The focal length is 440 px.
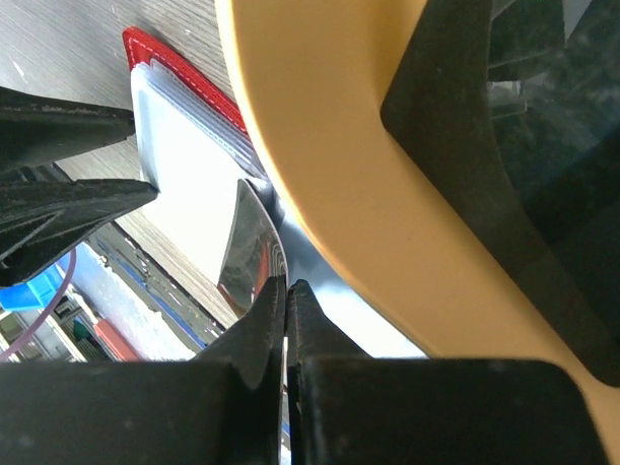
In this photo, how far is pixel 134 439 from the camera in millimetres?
30

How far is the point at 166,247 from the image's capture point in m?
0.282

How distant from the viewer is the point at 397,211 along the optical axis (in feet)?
0.237

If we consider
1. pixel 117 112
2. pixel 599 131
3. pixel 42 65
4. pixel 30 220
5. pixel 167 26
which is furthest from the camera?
pixel 42 65

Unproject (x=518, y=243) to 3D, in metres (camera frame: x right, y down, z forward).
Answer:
(0.029, 0.002, 0.062)

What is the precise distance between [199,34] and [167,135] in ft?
0.140

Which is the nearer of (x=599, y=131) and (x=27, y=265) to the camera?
(x=599, y=131)

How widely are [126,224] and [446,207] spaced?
0.299 metres

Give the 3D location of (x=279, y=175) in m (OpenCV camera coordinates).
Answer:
(-0.005, -0.008, 0.065)

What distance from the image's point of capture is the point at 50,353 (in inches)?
156.35

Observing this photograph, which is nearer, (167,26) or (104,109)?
(167,26)

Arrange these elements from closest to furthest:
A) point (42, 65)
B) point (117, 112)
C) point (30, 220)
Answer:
point (30, 220) < point (117, 112) < point (42, 65)

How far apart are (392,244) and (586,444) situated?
1.62 inches

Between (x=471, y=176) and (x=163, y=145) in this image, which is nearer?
(x=471, y=176)

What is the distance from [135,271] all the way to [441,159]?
36.9 cm

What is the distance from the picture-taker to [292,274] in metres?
0.154

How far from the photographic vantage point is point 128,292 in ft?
1.496

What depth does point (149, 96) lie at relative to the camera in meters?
0.152

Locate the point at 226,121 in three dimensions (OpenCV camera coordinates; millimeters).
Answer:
(-28, -37, 144)

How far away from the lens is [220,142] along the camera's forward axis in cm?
14.4

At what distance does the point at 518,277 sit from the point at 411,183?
0.022 meters

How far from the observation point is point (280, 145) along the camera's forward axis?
6.4 cm
